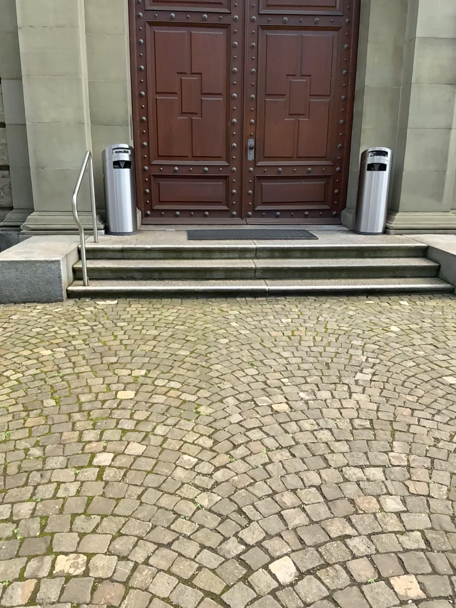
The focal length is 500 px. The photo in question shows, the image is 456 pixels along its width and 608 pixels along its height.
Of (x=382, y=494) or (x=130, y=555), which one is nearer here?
(x=130, y=555)

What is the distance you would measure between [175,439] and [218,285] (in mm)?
2464

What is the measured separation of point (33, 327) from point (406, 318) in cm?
296

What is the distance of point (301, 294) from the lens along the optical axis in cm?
473

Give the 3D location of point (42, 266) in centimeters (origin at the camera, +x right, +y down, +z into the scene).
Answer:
(-171, -29, 468)

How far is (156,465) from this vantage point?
2.26 m

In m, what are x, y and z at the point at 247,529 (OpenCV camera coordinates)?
(0.08, 0.87, 1.89)

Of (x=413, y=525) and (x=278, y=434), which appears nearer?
(x=413, y=525)

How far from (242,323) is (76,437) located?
187cm

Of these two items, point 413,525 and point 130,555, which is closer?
point 130,555

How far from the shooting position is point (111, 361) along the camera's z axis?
3.34 m

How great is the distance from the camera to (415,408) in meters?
2.72

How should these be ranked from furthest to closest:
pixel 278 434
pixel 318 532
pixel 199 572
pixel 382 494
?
pixel 278 434 → pixel 382 494 → pixel 318 532 → pixel 199 572

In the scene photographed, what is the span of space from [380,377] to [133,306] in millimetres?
2306

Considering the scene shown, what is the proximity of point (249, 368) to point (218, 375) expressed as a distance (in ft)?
0.74

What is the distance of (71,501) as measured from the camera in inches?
80.2

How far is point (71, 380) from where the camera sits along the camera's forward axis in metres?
3.06

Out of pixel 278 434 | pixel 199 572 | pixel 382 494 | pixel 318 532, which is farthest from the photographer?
pixel 278 434

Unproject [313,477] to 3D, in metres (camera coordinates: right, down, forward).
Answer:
(0.38, 0.78, 2.19)

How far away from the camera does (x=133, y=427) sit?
8.41ft

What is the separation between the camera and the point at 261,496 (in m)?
2.07

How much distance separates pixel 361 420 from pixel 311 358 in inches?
31.8

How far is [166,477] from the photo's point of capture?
7.16 ft
